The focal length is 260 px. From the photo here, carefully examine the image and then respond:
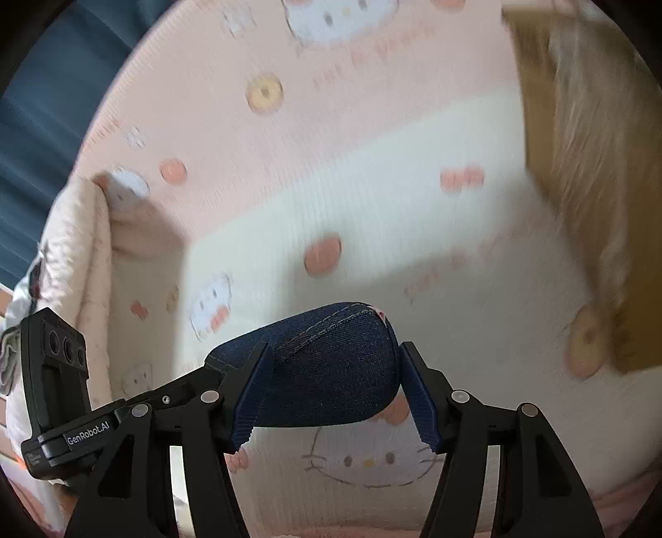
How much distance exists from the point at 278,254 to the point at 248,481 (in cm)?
33.7

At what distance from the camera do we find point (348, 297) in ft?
0.935

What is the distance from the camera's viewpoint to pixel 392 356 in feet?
0.361

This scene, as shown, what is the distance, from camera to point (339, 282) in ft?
0.984

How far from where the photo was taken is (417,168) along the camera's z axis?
0.991 feet

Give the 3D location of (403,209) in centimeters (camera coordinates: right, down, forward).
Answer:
(8.4, -8.3, 29.2)

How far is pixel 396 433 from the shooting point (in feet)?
0.654

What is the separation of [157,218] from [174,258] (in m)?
0.118

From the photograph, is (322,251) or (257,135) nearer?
(322,251)

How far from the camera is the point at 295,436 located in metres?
0.248

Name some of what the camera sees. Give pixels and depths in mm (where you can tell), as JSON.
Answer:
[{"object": "denim pouch", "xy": [338, 380], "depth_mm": 113}, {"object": "dark blue curtain", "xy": [49, 103]}]

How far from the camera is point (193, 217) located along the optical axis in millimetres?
536

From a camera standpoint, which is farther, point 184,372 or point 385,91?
point 184,372

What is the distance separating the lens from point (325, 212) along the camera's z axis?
35.7 cm

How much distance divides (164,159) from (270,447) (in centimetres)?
57.3

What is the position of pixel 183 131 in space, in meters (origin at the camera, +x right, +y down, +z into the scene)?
(-0.296, -0.291, 0.379)

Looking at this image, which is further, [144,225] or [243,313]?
[144,225]

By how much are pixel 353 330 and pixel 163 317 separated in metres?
0.580
